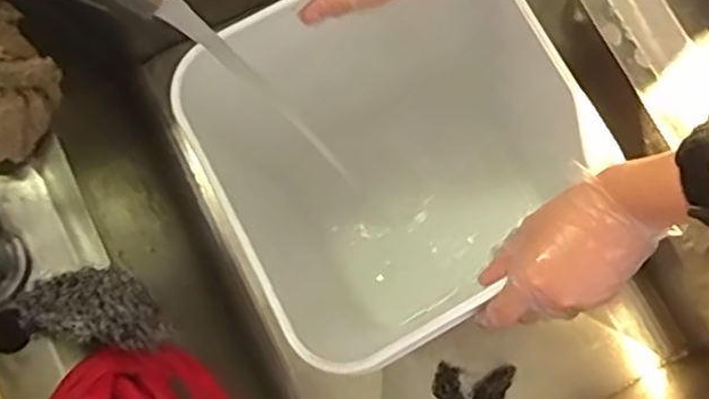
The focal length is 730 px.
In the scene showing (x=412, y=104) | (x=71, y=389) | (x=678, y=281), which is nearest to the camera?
(x=71, y=389)

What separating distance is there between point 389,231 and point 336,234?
0.167 feet

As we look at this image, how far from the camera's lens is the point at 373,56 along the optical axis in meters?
0.749

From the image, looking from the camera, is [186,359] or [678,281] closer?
[186,359]

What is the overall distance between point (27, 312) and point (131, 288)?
0.191 feet

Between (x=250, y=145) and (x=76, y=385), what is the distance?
0.307 metres

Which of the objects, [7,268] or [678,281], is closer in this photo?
[7,268]

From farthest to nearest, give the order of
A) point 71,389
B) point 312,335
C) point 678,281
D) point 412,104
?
point 412,104 → point 312,335 → point 678,281 → point 71,389

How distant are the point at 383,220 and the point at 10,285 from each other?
1.100ft

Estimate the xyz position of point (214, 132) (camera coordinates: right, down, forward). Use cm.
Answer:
(-12.8, -6.4, 71.3)

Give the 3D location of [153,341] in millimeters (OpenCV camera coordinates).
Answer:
(-122, 87, 488)

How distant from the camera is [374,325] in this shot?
686mm

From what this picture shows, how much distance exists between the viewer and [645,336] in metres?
0.705

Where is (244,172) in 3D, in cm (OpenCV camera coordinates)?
(-10.2, -2.7, 71.9)

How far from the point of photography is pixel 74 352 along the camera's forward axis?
0.501 meters

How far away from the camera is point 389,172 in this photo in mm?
742

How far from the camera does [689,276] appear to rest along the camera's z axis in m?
0.575

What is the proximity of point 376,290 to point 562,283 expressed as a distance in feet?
0.985

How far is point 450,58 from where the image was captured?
0.752m

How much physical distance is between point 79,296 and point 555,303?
287 millimetres

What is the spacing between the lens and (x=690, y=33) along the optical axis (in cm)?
47.8

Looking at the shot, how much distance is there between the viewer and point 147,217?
657 millimetres

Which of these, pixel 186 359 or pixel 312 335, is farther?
pixel 312 335
